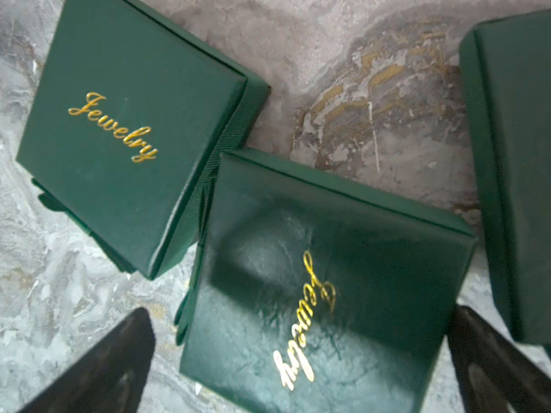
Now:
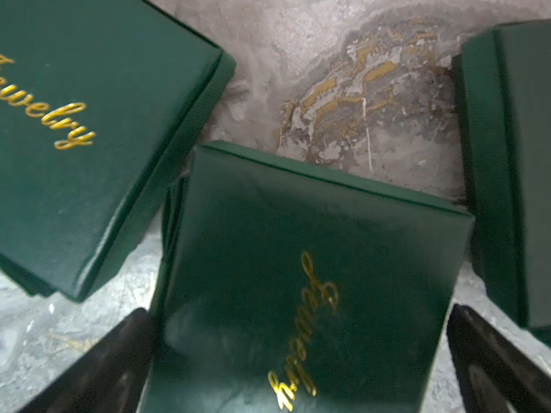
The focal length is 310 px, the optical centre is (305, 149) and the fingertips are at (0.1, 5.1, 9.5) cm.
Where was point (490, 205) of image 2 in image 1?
[487, 211]
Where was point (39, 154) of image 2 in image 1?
[122, 166]
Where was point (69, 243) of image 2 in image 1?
[143, 234]
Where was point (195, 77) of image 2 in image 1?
[226, 102]
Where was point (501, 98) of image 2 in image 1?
[485, 102]
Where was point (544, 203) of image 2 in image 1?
[538, 210]
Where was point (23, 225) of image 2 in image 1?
[114, 219]
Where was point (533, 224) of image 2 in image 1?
[525, 232]
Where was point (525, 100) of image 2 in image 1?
[512, 101]
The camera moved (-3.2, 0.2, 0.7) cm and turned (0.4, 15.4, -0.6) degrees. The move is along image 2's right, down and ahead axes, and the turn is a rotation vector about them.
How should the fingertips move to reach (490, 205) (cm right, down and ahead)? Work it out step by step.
Match in image 1: (487, 211)
Lens distortion: small
With the camera's turn undone = (487, 211) rotated by (-0.4, -15.4, 0.6) degrees = (388, 208)
Parallax in x = 388 - 490 = -102 px
Pixels from centre = 388 - 305 = 83 px
Depth = (focal length × move right - pixels from centre × move ahead) / parallax = (310 × (-3.2) - 83 × 0.7) / (-102) = (-992 - 58.1) / (-102) = -1050.1 / (-102) = 10.3 cm
Right of the camera ≈ 6.2 cm
Down from the camera ≈ 1.7 cm
Offset = (right, down, depth) - fingertips = (6.2, 1.7, 10.3) - (0.1, 5.1, 9.5) = (6.1, -3.4, 0.8) cm
Between the fingers? no
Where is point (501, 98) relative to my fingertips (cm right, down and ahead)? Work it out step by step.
Match in image 1: (485, 102)
Lens distortion: small
With the camera's turn undone = (485, 102) rotated by (-0.4, -15.4, 0.6) degrees = (387, 110)
Parallax in x = 387 - 501 = -114 px
Pixels from centre = 387 - 305 = 82 px
Depth = (focal length × move right - pixels from centre × move ahead) / parallax = (310 × (-3.2) - 82 × 0.7) / (-114) = (-992 - 57.4) / (-114) = -1049.4 / (-114) = 9.2 cm
Right of the camera = (x - centre x) × depth / focal length = (501 - 305) × 9.2 / 310 = 5.8 cm
Down from the camera = (y - centre y) × depth / focal length = (98 - 149) × 9.2 / 310 = -1.5 cm
Offset = (right, down, depth) - fingertips = (5.8, -1.5, 9.2) - (0.1, 5.1, 9.5) = (5.7, -6.6, -0.3) cm
Between the fingers? no
